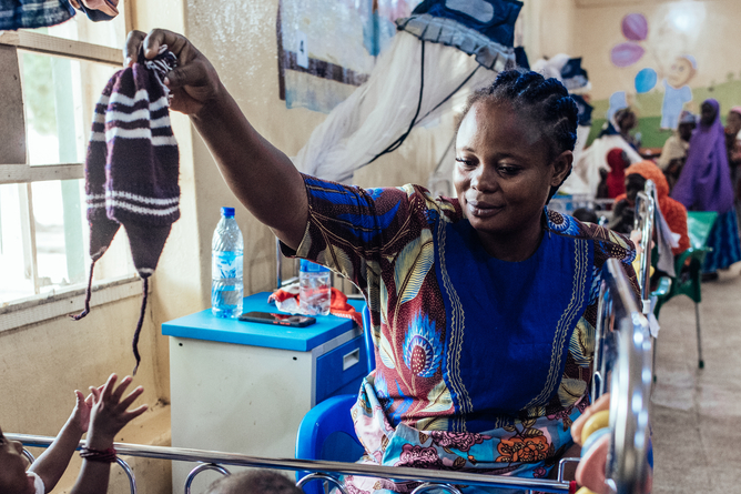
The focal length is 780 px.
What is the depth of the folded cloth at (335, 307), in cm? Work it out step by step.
Opposite edges: (269, 295), (361, 315)
Real size across the view ≈ 34.5 cm
Apparent size = √((361 − 269)² + (315 − 295)²) = 94 px
Depth = focal length × real size / apparent size = 780 × 34.5 / 94 = 286.3 cm
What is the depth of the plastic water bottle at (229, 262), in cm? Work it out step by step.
Opposite edges: (227, 207), (227, 318)
Real size across the view ≈ 39.2 cm
Apparent size = 318 − 207 = 111 px
Depth = focal length × real size / apparent size = 780 × 39.2 / 111 = 275.5 cm
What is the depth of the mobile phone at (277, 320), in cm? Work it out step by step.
Opposite edges: (239, 316), (315, 322)
Real size across the view ≈ 25.0 cm
Apparent size = √((315 − 239)² + (322 − 316)²) = 76 px
Depth = focal length × real size / apparent size = 780 × 25.0 / 76 = 256.6 cm
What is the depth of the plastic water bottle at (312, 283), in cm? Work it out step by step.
Opposite edges: (316, 263), (314, 315)
Real size across the view ≈ 18.6 cm
Apparent size = √((316 − 314)² + (315 − 263)²) = 52 px
Depth = focal length × real size / apparent size = 780 × 18.6 / 52 = 279.0 cm
